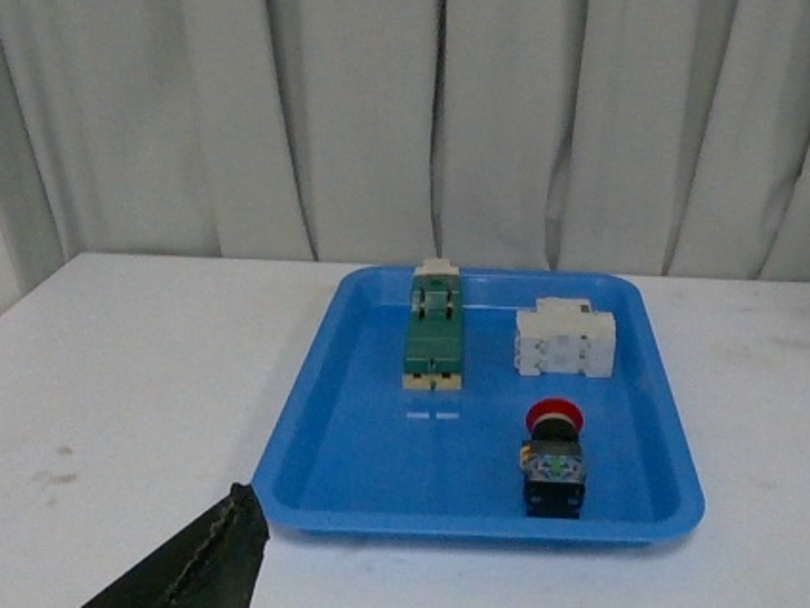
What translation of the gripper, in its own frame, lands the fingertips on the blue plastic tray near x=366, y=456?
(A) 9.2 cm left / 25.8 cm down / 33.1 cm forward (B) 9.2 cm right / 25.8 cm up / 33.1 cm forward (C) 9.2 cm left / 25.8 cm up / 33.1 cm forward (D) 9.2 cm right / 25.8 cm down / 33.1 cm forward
A
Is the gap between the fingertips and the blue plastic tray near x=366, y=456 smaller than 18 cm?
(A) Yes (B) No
B
